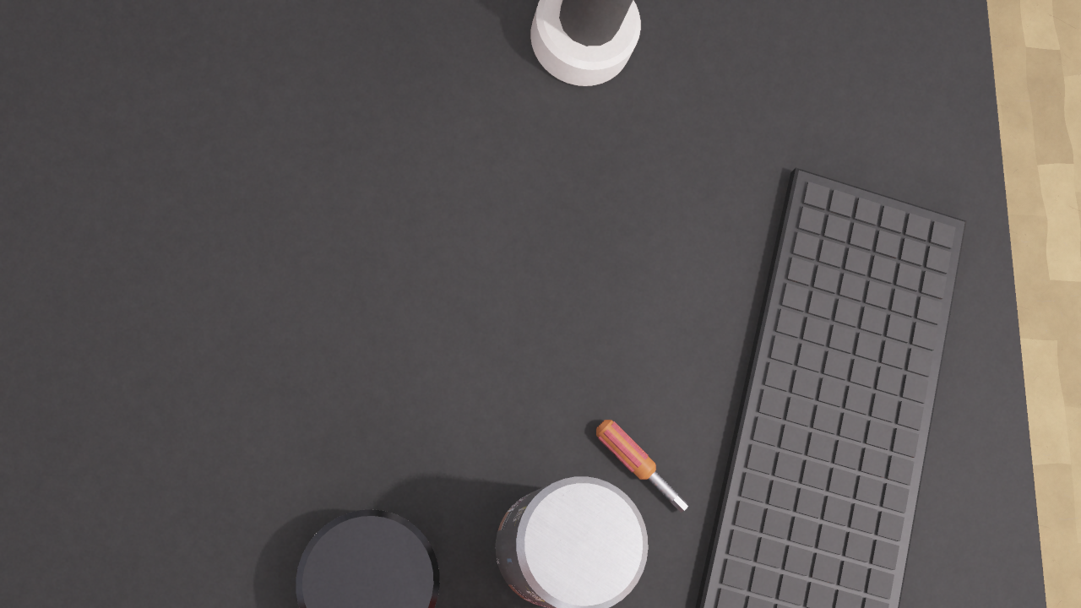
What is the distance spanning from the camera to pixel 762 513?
746 millimetres

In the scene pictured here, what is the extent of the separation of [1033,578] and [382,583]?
44.0 cm

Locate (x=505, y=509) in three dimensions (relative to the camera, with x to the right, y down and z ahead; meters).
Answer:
(-0.022, 0.132, 0.736)

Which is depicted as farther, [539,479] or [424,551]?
[539,479]

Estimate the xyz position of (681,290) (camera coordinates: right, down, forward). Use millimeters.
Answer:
(96, -9, 787)

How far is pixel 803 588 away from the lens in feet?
2.416

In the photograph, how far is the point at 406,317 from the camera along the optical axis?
75.4 cm

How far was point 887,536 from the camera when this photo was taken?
752 millimetres

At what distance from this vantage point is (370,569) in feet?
2.235

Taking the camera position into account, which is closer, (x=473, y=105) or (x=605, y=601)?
(x=605, y=601)

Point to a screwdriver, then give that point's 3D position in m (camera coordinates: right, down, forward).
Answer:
(636,459), at (0.062, 0.101, 0.741)

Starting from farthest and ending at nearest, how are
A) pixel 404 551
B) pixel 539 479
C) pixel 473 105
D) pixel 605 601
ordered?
pixel 473 105, pixel 539 479, pixel 404 551, pixel 605 601

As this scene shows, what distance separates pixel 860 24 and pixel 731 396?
0.302 meters

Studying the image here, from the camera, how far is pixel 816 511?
0.749m

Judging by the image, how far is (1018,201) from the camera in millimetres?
1685

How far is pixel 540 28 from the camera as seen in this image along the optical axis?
779mm

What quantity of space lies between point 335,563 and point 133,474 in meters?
0.141

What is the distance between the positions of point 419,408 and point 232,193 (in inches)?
7.38
